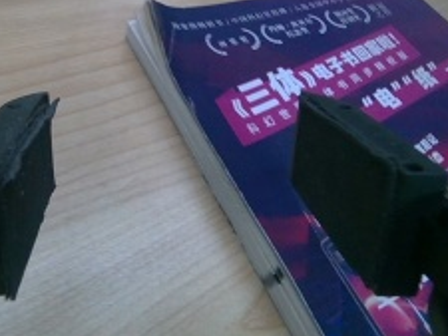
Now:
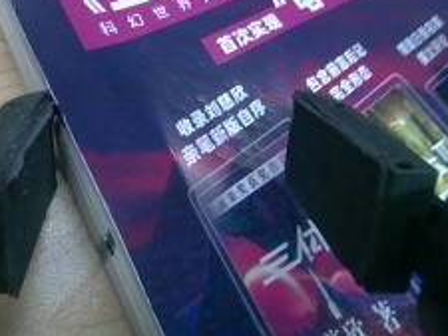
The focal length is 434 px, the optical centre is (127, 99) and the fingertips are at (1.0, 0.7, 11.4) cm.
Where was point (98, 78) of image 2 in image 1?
[254, 166]
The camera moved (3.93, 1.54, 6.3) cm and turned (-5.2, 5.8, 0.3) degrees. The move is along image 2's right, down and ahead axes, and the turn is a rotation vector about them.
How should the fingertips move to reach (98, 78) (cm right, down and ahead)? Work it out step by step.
Same point in image 1: (254, 166)
Lens distortion: small
With the camera's turn undone = (254, 166) rotated by (5.2, -5.8, -0.3) degrees = (207, 124)
Parallax in x = 207 - 98 = 109 px
Pixels from centre = 207 - 127 = 80 px
Depth = (focal length * move right - pixels from centre * move ahead) / parallax = (434 * 3.93 - 80 * 6.3) / 109 = (1705.62 - 504) / 109 = 1201.62 / 109 = 11.0 cm
Right of the camera = (x - centre x) * depth / focal length = (98 - 127) * 11.0 / 434 = -0.7 cm
Down from the camera = (y - centre y) * depth / focal length = (78 - 99) * 11.0 / 434 = -0.5 cm
From the fingertips = (right, down, depth) - fingertips = (-0.7, -0.5, 11.0) - (1.0, 0.7, 11.4) = (-1.7, -1.2, -0.4) cm
Between the fingers? maybe
